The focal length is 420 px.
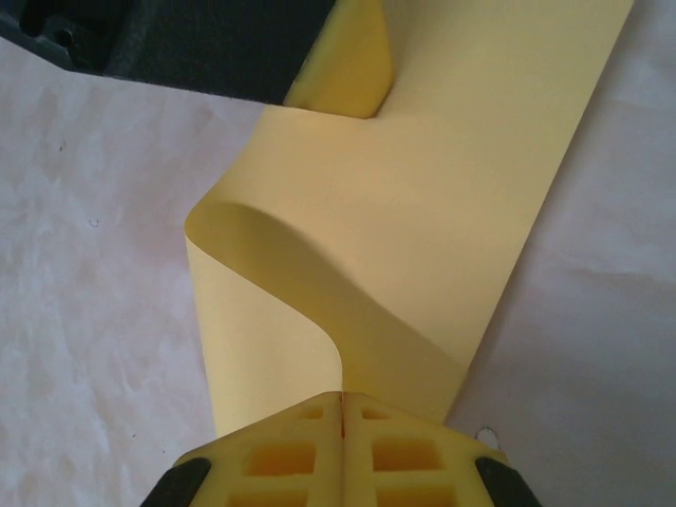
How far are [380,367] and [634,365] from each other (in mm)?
54

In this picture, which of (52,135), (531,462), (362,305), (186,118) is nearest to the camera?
(531,462)

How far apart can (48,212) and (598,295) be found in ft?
0.770

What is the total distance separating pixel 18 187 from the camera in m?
0.226

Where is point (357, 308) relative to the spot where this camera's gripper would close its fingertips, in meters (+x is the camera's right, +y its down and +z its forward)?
(0.005, -0.022, 0.019)

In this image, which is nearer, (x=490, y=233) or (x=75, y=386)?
(x=490, y=233)

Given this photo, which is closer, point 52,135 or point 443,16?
point 443,16

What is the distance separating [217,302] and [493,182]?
0.278 feet

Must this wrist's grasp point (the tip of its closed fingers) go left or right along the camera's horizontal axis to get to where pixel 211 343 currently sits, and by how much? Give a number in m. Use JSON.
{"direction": "left", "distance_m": 0.039}

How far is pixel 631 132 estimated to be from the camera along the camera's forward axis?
0.300 ft

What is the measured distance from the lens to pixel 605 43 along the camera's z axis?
97mm

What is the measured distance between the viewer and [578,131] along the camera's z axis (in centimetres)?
9.7

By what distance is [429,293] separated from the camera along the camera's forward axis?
0.104m

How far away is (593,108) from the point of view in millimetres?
96

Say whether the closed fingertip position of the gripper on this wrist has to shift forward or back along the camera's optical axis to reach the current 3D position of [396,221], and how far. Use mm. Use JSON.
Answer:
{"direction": "forward", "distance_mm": 19}

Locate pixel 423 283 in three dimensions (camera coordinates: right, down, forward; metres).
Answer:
(0.022, 0.006, 0.106)

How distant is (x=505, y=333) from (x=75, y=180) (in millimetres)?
202

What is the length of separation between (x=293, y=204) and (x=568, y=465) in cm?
9.6

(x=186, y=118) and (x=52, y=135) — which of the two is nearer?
(x=186, y=118)

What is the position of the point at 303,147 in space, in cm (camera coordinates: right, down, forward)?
(-1.1, -3.5, 13.1)

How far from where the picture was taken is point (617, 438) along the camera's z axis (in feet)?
0.274

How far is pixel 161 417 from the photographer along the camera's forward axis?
0.145 meters

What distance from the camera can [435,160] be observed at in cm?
11.1

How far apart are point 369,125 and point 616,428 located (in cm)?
9.6

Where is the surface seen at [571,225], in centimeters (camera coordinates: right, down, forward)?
(5.3, -0.7, 9.4)

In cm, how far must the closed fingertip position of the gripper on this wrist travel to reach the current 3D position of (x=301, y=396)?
1.7

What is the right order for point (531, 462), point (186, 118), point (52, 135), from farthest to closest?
point (52, 135), point (186, 118), point (531, 462)
